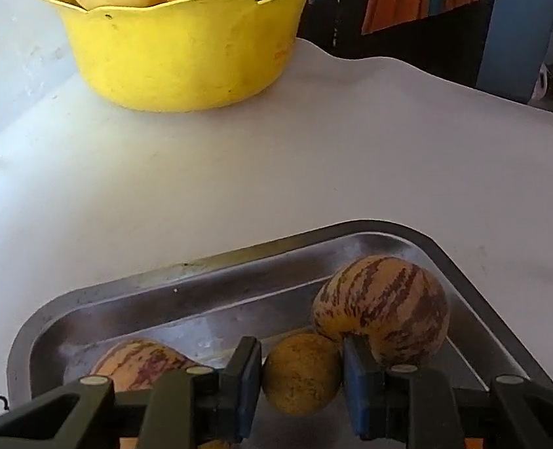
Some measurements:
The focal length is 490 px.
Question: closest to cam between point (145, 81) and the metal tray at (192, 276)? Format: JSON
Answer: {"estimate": "metal tray at (192, 276)"}

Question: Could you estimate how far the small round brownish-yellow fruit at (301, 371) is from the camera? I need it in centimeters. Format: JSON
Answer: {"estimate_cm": 14.0}

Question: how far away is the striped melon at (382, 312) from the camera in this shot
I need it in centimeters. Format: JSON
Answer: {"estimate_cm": 16.6}

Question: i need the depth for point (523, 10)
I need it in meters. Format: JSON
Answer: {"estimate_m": 1.414}

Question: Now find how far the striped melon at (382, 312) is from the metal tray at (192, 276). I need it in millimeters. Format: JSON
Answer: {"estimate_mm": 89}

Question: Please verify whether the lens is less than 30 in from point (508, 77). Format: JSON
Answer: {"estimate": false}

